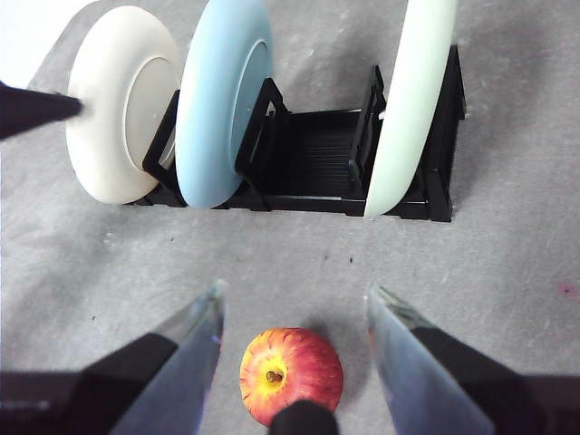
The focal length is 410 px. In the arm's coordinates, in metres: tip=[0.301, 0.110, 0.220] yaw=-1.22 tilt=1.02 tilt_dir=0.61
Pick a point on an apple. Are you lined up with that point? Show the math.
Apple: pixel (291, 372)
Spot straight below the gripper: (403, 404)
Error right in the picture: about -0.061 m
Error up in the picture: about 0.014 m
Picture right, in the arm's axes = (cos(yaw), sin(yaw)) = (cos(-1.22), sin(-1.22)) = (0.344, -0.939)
Picture up, in the arm's axes = (-sin(yaw), cos(yaw)) = (0.939, 0.344)
Move = error right * picture right + error up * picture up = -0.061 * (0.344, -0.939) + 0.014 * (0.939, 0.344) = (-0.008, 0.062) m
Target = tip + move = (0.301, 0.110) + (-0.008, 0.062) = (0.293, 0.172) m
Length of the move = sqrt((-0.008)^2 + 0.062^2) = 0.063 m
Lined up (within 0.02 m)? 0.063 >= 0.02, so no
